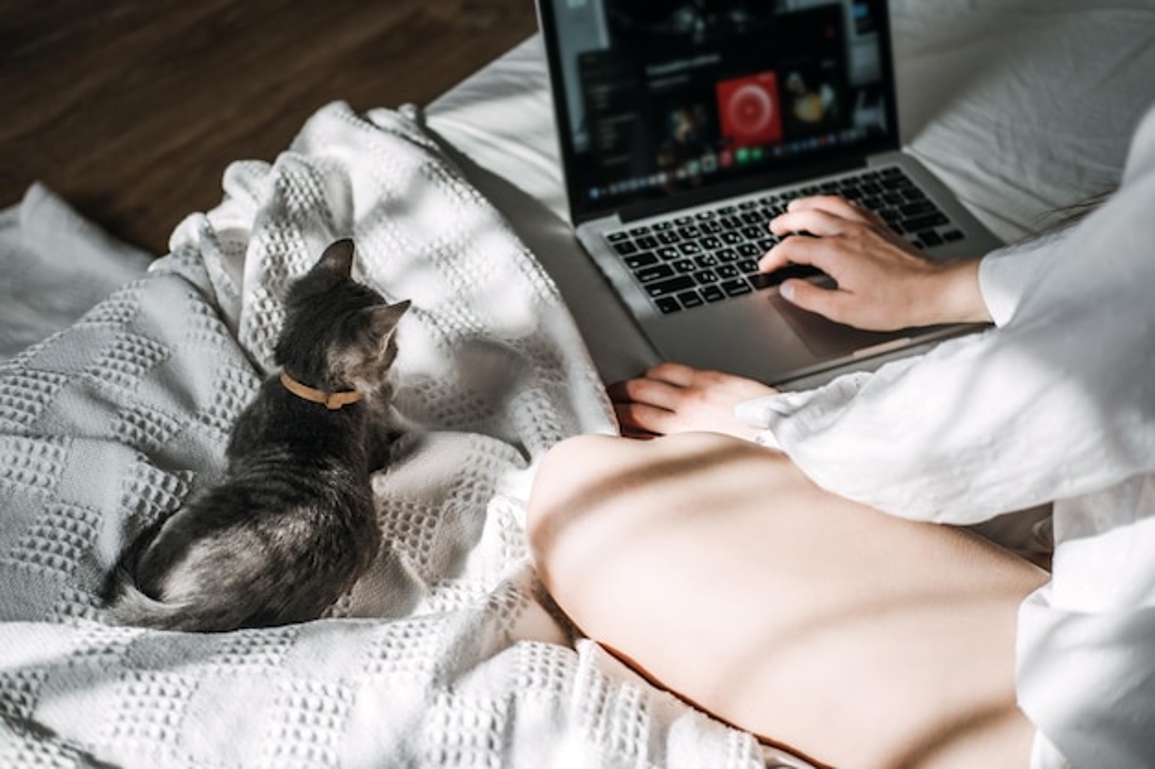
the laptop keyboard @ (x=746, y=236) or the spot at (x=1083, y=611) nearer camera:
The spot at (x=1083, y=611)
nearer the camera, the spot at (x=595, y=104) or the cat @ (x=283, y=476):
The cat @ (x=283, y=476)
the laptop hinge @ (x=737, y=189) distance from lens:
1.63 metres
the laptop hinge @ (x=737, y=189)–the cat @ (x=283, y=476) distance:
0.52 metres
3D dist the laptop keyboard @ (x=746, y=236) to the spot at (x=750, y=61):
0.16 metres
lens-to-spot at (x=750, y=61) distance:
1.62 metres
